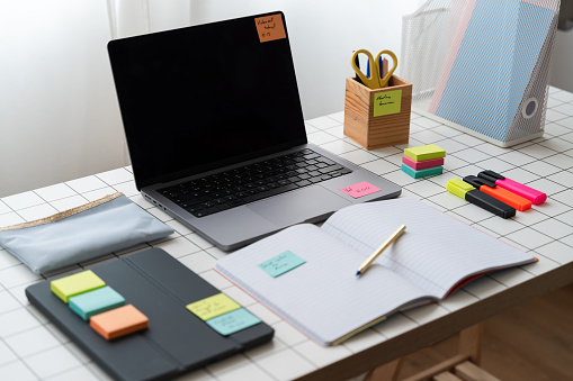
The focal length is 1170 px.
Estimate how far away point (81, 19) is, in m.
2.12
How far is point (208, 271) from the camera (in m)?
1.35
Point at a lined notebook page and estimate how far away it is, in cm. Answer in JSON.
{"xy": [421, 242], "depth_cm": 137.0}
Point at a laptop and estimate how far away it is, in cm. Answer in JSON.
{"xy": [227, 133], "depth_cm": 157.3}
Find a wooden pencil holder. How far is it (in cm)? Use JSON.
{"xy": [377, 112], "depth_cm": 164.2}
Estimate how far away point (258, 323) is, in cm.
124.7
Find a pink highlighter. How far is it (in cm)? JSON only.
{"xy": [515, 187], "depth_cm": 153.1}
